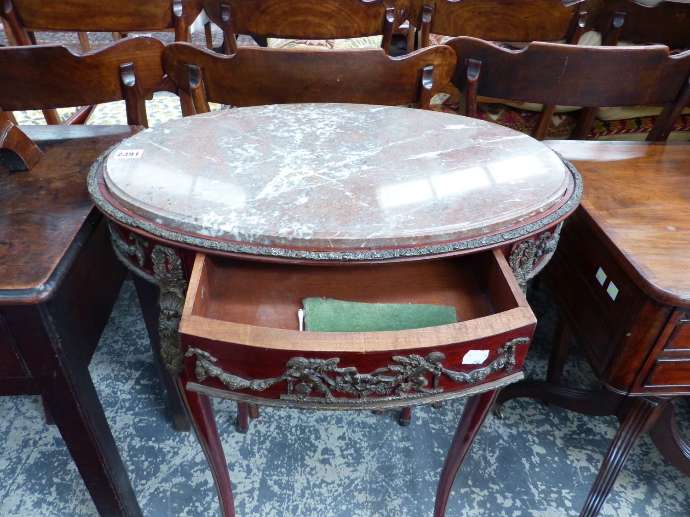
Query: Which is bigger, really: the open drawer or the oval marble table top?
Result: oval marble table top
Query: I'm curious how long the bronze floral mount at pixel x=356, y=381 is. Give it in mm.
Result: 317
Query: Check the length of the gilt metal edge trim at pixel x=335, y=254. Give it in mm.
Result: 498
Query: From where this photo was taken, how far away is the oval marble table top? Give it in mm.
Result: 734
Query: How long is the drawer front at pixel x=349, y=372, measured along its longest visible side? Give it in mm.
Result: 336
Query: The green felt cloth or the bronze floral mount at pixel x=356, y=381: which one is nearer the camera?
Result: bronze floral mount
